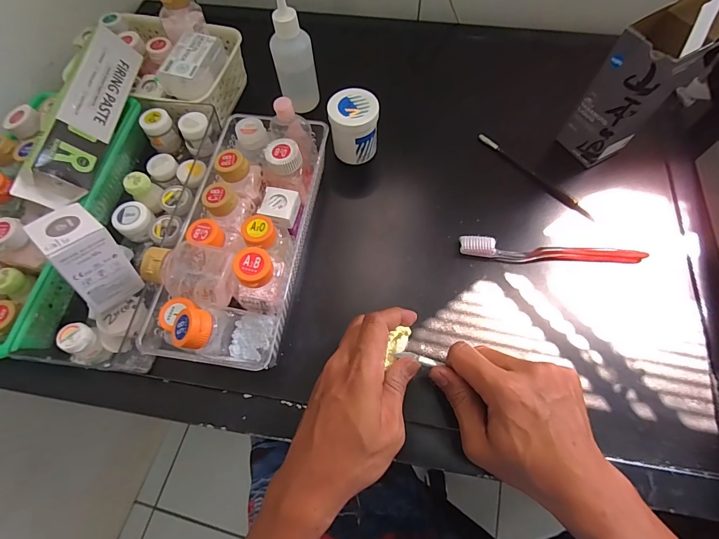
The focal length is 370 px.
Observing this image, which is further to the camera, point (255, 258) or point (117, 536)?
point (117, 536)

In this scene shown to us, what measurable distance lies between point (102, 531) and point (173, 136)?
883mm

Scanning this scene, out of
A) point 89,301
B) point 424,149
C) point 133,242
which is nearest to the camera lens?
point 89,301

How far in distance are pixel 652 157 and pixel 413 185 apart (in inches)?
13.65

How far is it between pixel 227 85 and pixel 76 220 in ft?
0.84

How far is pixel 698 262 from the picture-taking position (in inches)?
15.06

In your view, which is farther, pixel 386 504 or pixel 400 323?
pixel 386 504

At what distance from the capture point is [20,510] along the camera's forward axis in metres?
0.60

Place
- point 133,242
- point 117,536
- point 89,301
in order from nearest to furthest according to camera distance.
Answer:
point 89,301
point 133,242
point 117,536

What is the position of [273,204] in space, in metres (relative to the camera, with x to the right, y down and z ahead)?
(-0.087, -0.065, 0.371)

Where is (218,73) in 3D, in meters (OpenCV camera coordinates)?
(-0.168, -0.234, 0.439)

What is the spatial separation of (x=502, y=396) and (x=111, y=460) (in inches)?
35.50

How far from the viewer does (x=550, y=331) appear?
359 millimetres

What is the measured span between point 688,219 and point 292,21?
48.1 centimetres

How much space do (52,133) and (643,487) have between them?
1.992ft

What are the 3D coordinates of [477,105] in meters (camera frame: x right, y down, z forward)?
(0.188, -0.260, 0.586)

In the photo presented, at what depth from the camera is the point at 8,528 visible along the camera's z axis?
58.7 centimetres

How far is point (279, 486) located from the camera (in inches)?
10.65

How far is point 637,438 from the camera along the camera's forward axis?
0.32 metres

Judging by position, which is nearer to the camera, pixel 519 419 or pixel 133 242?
pixel 519 419

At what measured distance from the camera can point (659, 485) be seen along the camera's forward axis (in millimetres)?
298

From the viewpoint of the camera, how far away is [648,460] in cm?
30.9

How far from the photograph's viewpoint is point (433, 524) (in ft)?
1.48
